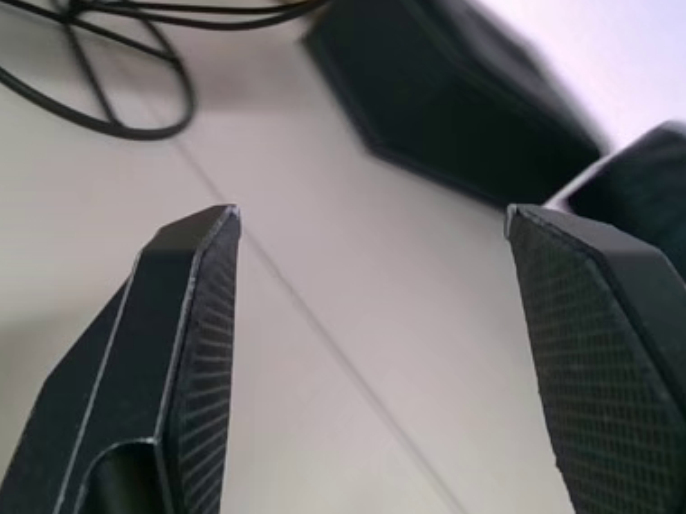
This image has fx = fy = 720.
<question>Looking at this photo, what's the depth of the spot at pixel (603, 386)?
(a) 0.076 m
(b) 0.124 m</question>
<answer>a</answer>
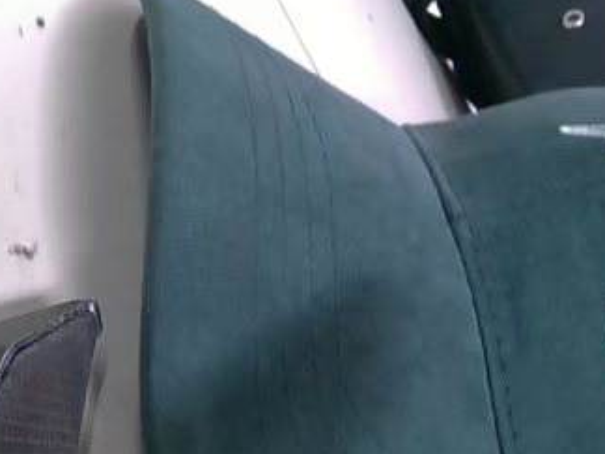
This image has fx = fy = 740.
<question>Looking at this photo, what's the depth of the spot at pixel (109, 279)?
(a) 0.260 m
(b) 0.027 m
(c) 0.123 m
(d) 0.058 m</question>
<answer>c</answer>
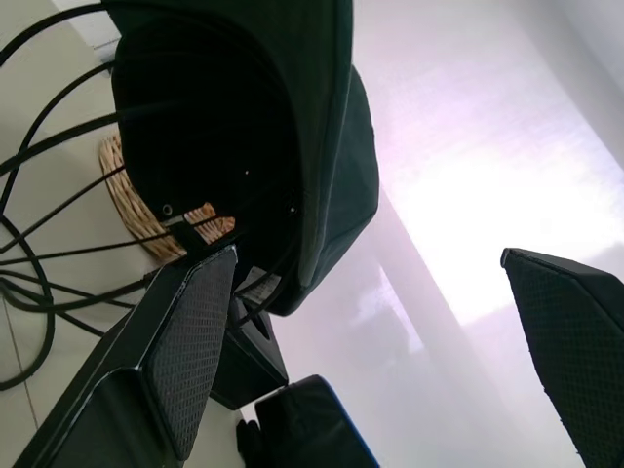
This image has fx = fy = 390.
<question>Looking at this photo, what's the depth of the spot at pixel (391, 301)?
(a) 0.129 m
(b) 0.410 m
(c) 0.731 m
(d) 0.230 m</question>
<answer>c</answer>
